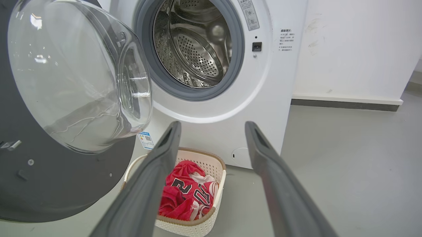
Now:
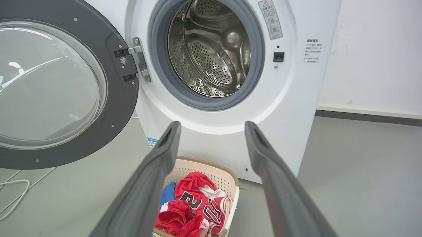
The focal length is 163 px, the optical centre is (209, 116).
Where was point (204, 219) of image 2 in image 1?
[194, 201]
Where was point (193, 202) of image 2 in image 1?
[183, 187]
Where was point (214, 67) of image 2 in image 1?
[200, 61]
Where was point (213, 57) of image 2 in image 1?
[199, 50]
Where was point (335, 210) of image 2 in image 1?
[315, 188]
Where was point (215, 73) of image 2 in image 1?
[201, 66]
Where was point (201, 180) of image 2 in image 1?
[191, 168]
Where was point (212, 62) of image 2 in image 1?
[198, 55]
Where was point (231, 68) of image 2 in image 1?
[217, 61]
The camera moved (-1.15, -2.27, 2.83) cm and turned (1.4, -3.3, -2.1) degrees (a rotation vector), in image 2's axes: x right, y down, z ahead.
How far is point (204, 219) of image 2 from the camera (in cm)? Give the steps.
Same point in image 1: (194, 201)
Lens distortion: small
With the camera's turn undone = (194, 201) rotated by (-1.4, 3.3, 2.1) degrees = (200, 205)
Parallax in y = 205 - 219 = -14 px
Pixels from centre = 205 - 116 = 89 px
Depth = (focal length * move down - pixels from centre * move ahead) / parallax = (163 * (-2.27) - 89 * 2.83) / (-14) = (-370.01 - 251.87) / (-14) = -621.88 / (-14) = 44.4 cm
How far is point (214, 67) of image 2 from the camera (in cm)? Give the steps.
Same point in image 1: (200, 61)
Lens distortion: small
With the camera's turn undone = (200, 61) rotated by (-1.4, 3.3, 2.1) degrees = (211, 65)
Parallax in x = 211 - 214 = -3 px, too small to triangulate
Estimated depth: about 84.8 cm
